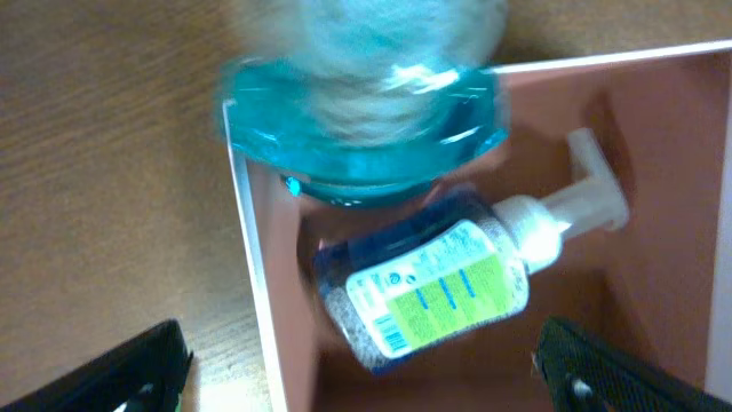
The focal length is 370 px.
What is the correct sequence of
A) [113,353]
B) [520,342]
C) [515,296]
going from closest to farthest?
[113,353], [515,296], [520,342]

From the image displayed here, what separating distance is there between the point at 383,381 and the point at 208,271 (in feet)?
0.477

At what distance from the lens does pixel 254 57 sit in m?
0.225

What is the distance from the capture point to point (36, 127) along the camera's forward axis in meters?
0.245

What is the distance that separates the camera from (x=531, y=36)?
0.693ft

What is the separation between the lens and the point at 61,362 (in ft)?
0.926

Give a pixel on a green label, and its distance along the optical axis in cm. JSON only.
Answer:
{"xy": [440, 291], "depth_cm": 19.3}

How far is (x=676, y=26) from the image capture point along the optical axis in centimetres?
20.5

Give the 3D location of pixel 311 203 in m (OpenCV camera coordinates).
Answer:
(-0.037, -0.003, 0.242)

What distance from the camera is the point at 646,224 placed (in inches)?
7.67

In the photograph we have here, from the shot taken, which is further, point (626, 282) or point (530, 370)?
point (530, 370)

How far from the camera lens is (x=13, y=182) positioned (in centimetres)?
25.5

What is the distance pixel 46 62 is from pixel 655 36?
36.9 cm

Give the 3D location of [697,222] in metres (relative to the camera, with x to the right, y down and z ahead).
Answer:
(0.144, 0.007, 0.161)

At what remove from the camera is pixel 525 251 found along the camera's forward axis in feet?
0.639

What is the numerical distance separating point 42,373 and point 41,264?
0.091 metres

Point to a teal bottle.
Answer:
(365, 120)

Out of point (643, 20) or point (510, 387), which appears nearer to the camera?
point (643, 20)

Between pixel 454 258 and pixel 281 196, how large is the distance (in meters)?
0.099
